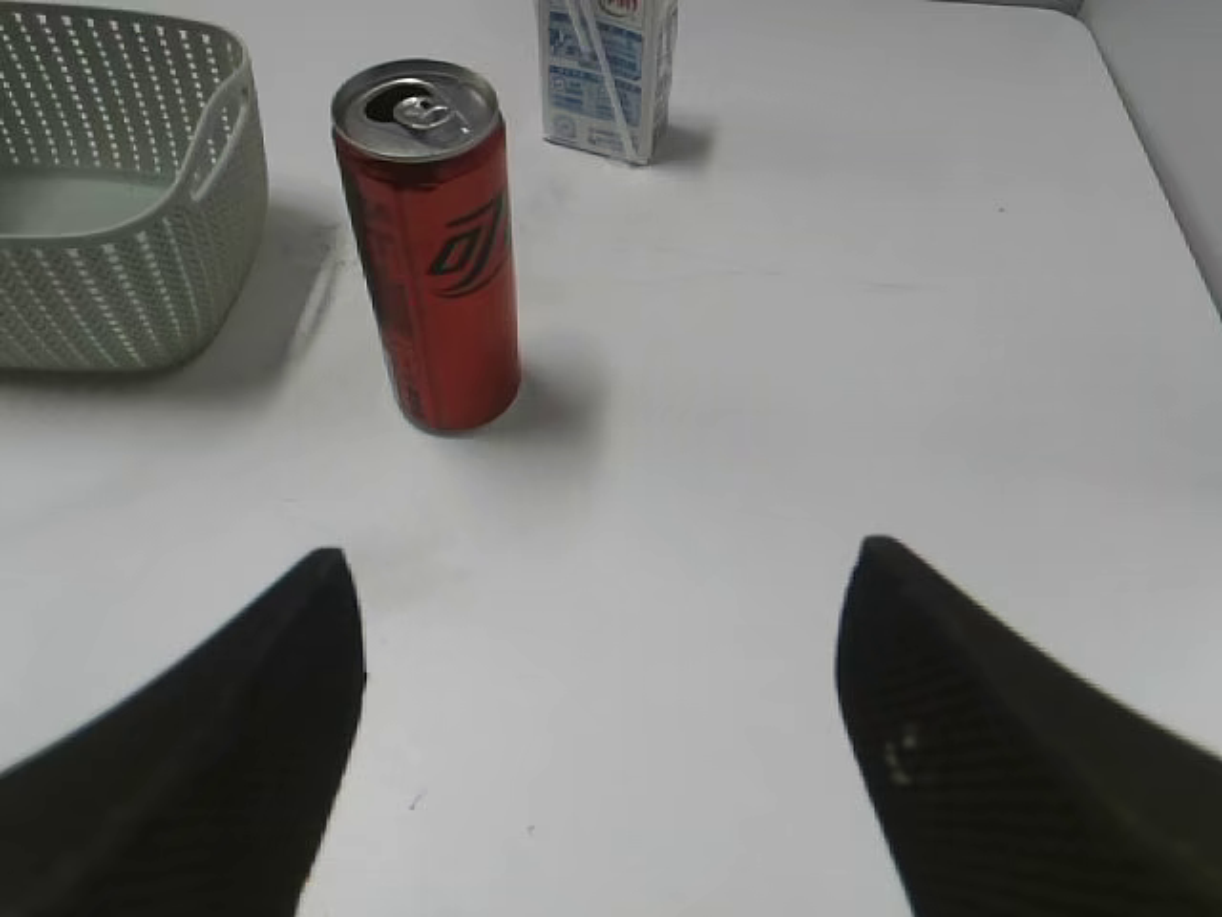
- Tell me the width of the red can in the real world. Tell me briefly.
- 0.051 m wide.
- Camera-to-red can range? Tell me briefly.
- Around 0.287 m.
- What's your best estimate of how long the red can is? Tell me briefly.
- Looks like 0.139 m.
